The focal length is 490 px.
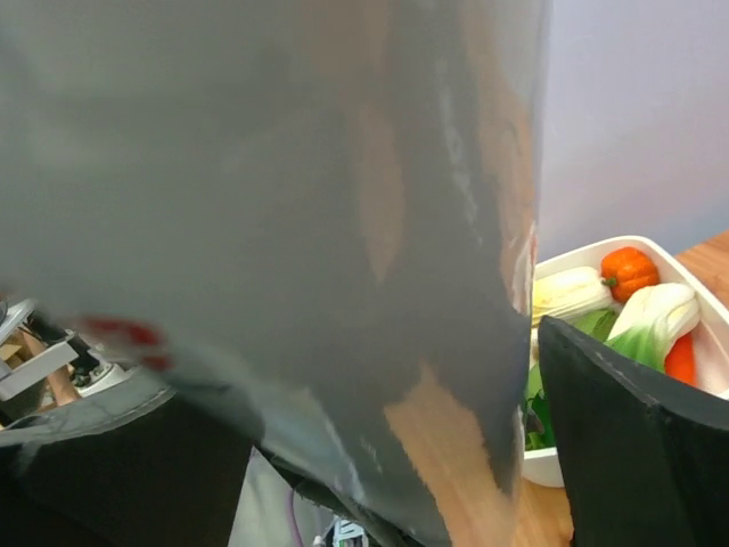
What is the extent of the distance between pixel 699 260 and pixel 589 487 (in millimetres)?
705

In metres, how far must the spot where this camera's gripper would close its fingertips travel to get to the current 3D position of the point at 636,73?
0.703

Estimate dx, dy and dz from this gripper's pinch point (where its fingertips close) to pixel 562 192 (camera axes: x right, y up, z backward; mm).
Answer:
(295, 142, -573)

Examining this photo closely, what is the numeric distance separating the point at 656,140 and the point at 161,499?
31.62 inches

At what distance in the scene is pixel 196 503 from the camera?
0.101m

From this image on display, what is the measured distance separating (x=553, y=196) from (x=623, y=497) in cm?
70.0

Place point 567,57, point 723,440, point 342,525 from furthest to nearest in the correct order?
point 567,57 → point 342,525 → point 723,440

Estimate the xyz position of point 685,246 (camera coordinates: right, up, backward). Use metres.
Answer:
(0.524, 0.044, -0.752)

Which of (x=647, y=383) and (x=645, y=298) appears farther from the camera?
(x=645, y=298)

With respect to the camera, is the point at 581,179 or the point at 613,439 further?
the point at 581,179

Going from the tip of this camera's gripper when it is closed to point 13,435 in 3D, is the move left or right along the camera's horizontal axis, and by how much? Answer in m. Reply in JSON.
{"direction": "left", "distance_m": 0.051}

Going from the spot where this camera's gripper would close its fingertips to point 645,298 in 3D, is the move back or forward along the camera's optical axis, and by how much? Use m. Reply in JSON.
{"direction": "forward", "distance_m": 0.399}

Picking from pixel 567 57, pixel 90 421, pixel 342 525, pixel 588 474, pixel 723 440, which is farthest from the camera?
pixel 567 57

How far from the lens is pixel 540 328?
14.5 centimetres

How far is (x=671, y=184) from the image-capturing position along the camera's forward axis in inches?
28.16

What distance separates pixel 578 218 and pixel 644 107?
183 mm

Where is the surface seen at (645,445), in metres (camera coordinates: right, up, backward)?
(0.047, -0.029, -0.078)

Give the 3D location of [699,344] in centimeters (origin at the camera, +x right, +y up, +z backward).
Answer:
(36.8, -7.8, -50.4)

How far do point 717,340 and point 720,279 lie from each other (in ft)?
0.561

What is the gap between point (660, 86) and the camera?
0.665 metres

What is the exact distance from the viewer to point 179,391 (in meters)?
0.096

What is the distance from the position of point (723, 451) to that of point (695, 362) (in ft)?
1.775

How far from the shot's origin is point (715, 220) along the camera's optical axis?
2.412ft

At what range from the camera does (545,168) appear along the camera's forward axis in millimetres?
709

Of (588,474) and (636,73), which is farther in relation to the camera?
(636,73)

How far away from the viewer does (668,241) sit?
0.749m

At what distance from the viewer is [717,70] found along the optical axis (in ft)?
2.148
